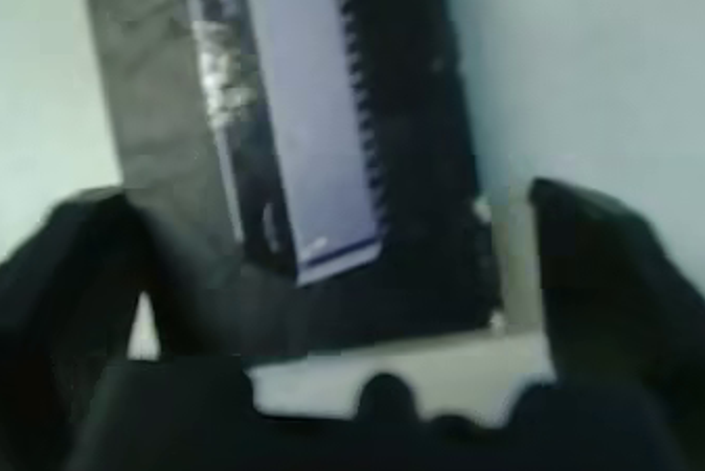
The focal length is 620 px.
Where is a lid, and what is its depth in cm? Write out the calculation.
Location: (293, 28)
Endpoints: (101, 70), (448, 10)
Apparent size = √((448 - 101)² + (70 - 10)²) = 352 px
Actual size ≈ 5.4 cm
Distance = focal length × actual size / apparent size = 620 × 5.4 / 352 = 9.5 cm
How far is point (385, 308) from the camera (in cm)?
9.2
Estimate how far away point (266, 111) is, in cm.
9.2
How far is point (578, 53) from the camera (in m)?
0.110
